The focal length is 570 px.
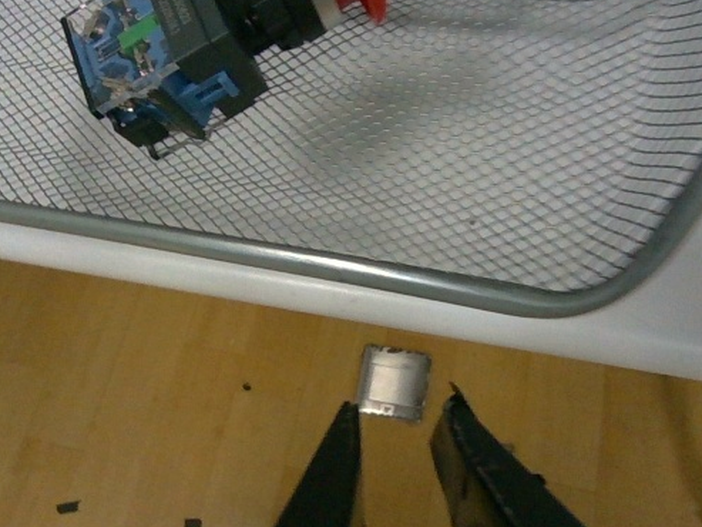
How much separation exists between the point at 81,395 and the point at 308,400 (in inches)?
16.66

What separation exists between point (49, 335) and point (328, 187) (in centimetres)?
101.0

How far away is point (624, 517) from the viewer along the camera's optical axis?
2.777 feet

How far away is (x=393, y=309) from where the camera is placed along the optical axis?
220 millimetres

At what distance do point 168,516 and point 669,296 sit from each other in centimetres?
90.9

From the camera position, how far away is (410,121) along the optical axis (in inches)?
9.91

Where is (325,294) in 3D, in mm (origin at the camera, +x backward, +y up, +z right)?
(-226, -12, -10)

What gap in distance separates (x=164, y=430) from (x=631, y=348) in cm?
90.6

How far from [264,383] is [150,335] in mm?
243

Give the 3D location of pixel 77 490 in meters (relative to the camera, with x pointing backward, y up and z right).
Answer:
(-0.941, -0.392, -0.472)

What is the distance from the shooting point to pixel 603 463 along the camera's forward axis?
0.882 m

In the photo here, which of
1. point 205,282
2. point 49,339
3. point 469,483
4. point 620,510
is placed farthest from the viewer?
point 49,339

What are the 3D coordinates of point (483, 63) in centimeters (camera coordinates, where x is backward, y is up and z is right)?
(-25.7, 8.9, 5.9)

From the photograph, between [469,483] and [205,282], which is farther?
[205,282]

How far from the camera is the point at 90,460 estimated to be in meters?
0.959

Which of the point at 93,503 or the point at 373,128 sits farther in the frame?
the point at 93,503

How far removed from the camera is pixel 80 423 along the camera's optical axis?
98.6 cm

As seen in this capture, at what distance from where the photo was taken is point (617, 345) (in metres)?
0.206

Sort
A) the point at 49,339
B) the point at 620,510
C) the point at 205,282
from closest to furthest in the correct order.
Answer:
the point at 205,282 → the point at 620,510 → the point at 49,339

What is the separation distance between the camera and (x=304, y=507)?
71 mm

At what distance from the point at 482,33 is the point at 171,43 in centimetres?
16.8

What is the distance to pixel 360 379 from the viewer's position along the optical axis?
0.960 m
